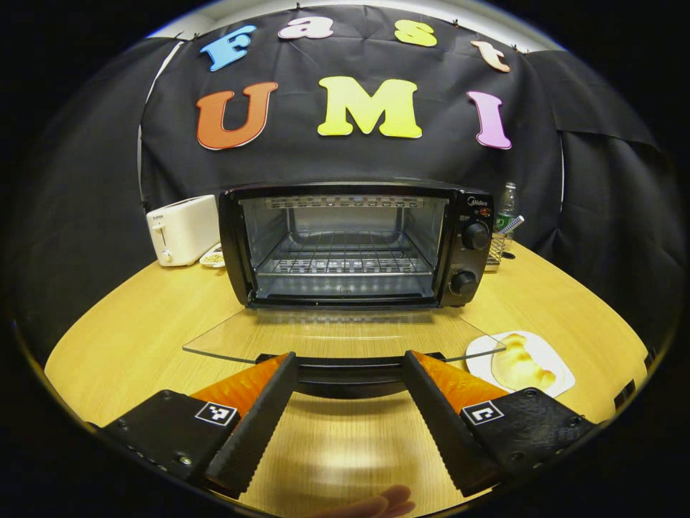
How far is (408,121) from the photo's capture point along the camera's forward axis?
2.058ft

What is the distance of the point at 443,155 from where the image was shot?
2.176 feet

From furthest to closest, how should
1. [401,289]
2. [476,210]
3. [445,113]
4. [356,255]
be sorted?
[445,113] > [356,255] > [401,289] > [476,210]

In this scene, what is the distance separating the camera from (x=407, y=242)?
1.489 ft

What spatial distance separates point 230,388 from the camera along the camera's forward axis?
0.091 metres

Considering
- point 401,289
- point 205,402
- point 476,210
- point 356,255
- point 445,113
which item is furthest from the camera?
point 445,113

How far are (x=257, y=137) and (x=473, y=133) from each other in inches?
29.96

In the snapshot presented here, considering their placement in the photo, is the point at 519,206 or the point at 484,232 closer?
the point at 484,232

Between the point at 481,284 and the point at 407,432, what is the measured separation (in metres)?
0.344

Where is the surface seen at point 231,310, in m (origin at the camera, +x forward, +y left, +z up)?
(0.329, 0.183, -0.092)

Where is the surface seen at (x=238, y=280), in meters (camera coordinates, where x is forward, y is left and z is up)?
(0.291, 0.146, -0.033)

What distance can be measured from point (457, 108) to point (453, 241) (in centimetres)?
74.7

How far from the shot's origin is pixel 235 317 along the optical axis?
12.26 inches

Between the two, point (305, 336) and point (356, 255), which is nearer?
point (305, 336)

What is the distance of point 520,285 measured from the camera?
14.59 inches

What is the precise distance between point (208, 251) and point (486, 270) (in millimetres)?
682

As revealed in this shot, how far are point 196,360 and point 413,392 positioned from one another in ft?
0.861

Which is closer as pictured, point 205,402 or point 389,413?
point 205,402

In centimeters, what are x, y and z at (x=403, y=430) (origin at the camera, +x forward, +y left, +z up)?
(14.5, -5.1, -17.4)

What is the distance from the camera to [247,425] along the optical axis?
62 millimetres

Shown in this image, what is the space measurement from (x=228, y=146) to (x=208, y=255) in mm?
468

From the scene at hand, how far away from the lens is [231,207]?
9.65 inches

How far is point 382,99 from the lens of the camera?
59.9 cm
